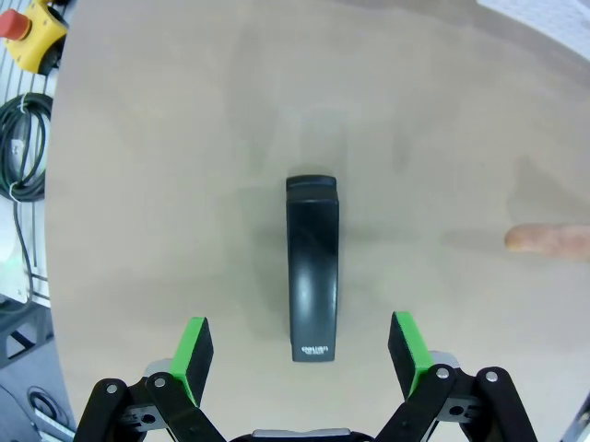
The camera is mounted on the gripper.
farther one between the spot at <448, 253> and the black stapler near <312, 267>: the spot at <448, 253>
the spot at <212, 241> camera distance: 0.23 m
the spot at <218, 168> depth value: 0.22 m
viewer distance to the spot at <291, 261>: 0.18 m
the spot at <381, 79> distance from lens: 0.20 m
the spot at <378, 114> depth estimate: 0.21 m
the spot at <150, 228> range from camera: 0.23 m
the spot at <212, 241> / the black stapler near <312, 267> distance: 0.08 m
